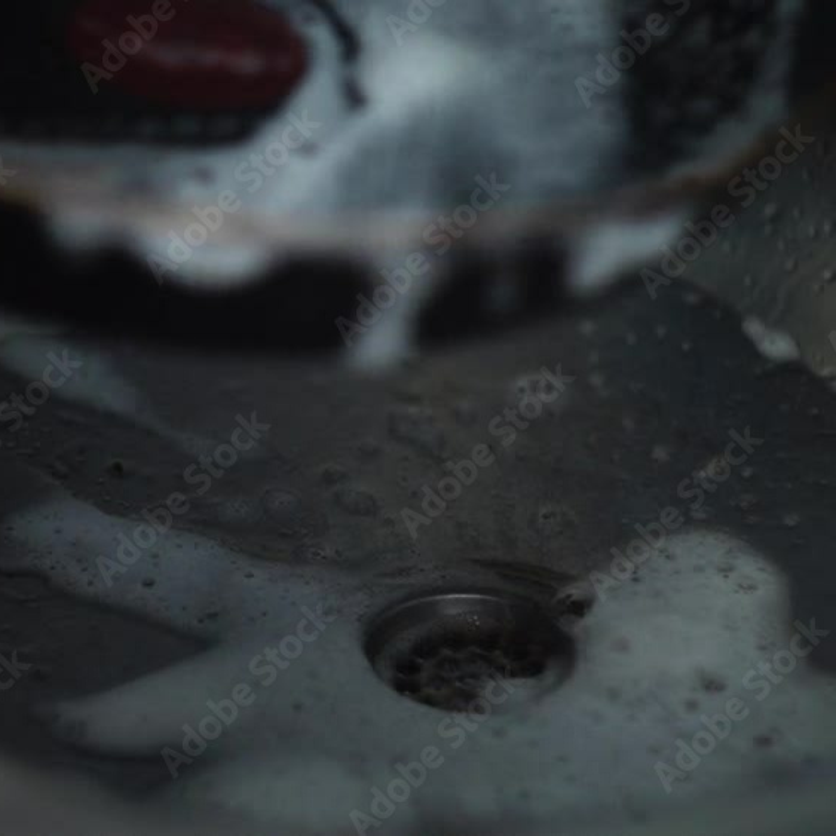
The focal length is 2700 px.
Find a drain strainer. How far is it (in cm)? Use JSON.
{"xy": [465, 646], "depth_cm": 95.3}
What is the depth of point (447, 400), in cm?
104.5
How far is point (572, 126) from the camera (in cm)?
108.3
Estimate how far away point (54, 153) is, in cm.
106.1
